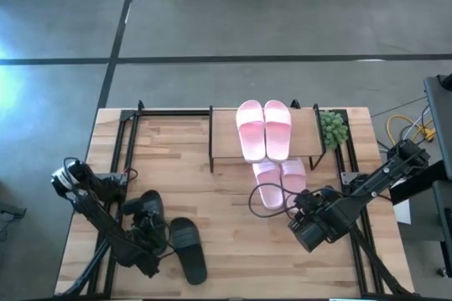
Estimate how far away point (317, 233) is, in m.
0.679
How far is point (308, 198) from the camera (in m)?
0.780
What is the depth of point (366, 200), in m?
0.631
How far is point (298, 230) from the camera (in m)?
0.794
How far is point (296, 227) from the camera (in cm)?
79.4
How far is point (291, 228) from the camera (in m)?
0.793
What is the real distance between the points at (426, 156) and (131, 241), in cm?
77.4
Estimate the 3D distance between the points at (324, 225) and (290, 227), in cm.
13.9
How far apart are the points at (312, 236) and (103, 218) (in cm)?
52.3
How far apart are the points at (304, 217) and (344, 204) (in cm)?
20.0
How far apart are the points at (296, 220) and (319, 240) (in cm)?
11.9
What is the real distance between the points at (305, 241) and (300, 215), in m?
0.158
